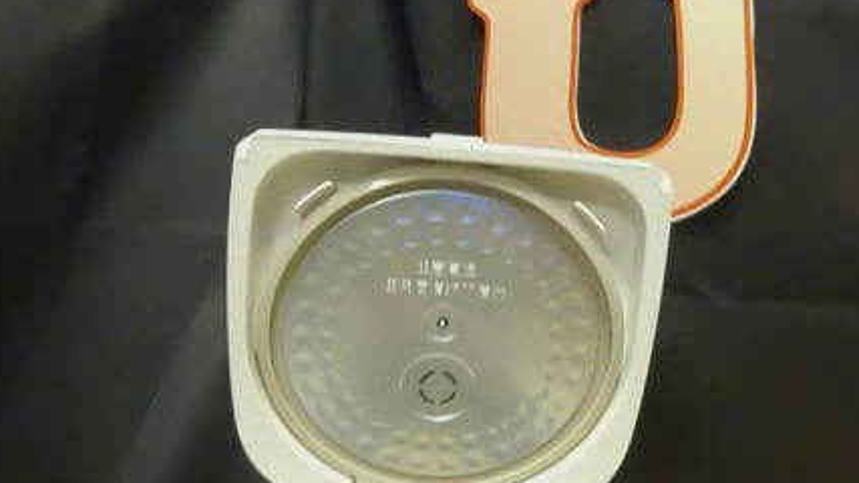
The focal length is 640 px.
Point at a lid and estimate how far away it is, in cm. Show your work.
Position in the image: (445, 258)
Endpoints: (228, 328), (650, 345)
Apparent size = √((650 - 228)² + (345 - 328)²) = 422 px
True size ≈ 23.9 cm
Depth = focal length · true size / apparent size = 640 · 23.9 / 422 = 36.2 cm
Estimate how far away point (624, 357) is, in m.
0.356
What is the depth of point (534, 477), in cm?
36.8
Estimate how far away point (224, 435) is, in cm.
68.4
